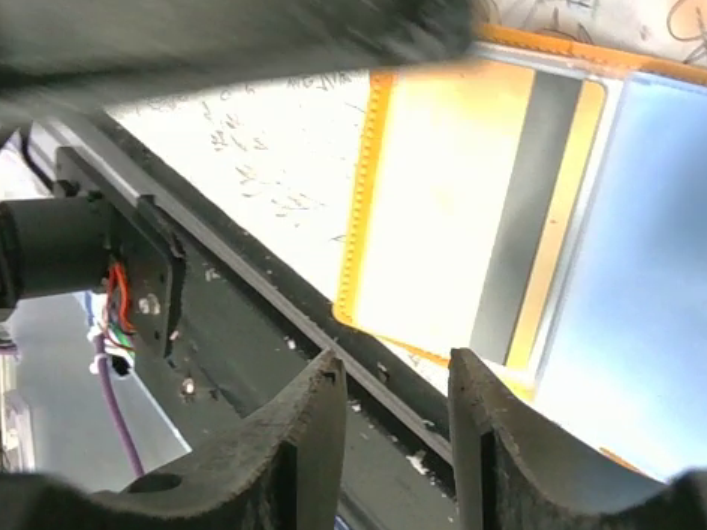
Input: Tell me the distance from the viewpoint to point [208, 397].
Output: 0.367m
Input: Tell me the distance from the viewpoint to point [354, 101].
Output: 0.250m
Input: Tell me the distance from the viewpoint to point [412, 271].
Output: 0.194m
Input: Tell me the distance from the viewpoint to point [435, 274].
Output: 0.189m
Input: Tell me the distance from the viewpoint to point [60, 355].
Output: 0.593m
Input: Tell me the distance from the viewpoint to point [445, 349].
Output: 0.193m
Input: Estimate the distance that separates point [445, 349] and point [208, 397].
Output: 0.211m
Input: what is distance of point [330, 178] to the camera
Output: 0.268m
